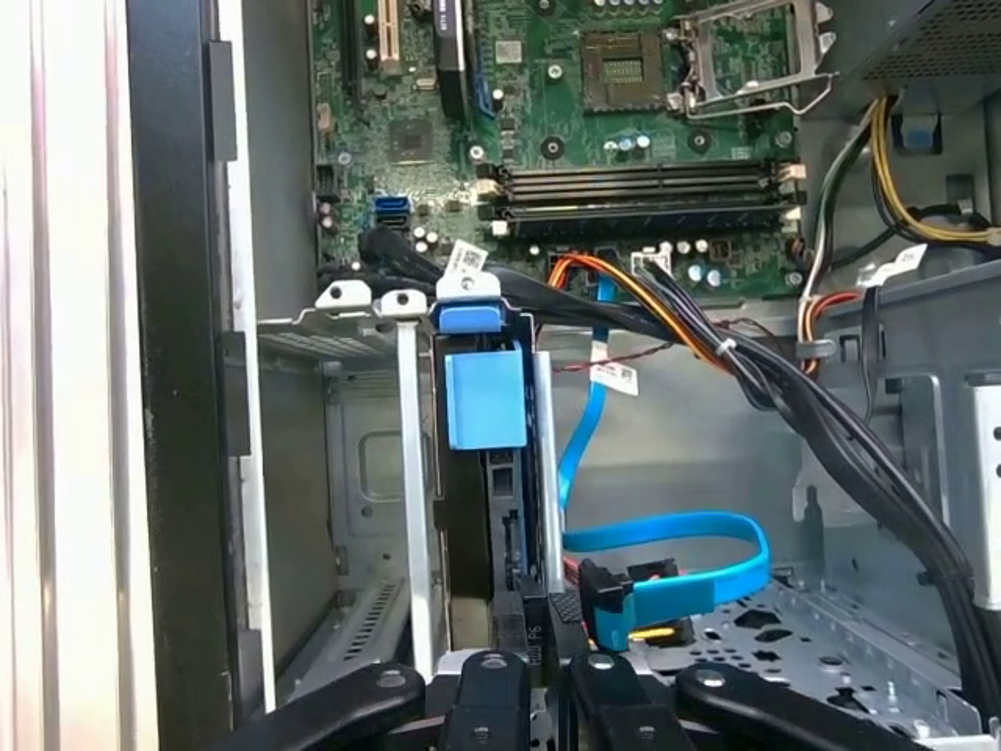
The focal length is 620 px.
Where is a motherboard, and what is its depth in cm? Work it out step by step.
Pixel: (523, 129)
Edge pixels: (315, 150), (796, 150)
Size in the image = 796 - 315 = 481 px
True size ≈ 24.5 cm
Depth = focal length · true size / size in the image = 620 · 24.5 / 481 = 31.6 cm
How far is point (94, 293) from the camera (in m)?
0.332
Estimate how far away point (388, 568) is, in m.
0.327
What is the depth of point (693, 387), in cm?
33.4
